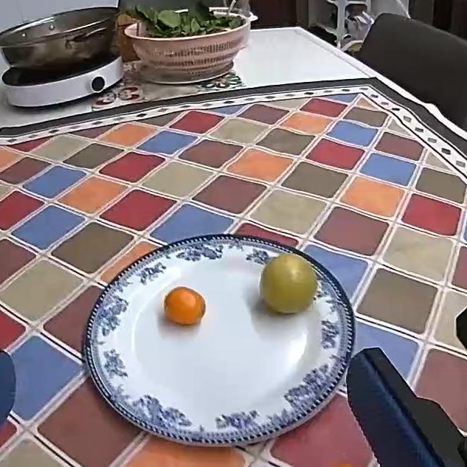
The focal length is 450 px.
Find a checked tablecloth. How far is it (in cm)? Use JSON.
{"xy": [260, 170], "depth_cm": 56.6}
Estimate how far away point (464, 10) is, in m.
1.605
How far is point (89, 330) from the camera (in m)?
0.363
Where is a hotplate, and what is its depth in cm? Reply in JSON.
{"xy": [60, 88], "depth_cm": 77.7}
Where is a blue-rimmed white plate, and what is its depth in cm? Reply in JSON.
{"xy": [223, 378], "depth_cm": 32.7}
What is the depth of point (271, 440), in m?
0.285
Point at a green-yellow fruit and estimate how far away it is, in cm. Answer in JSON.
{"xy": [288, 282], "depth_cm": 35.2}
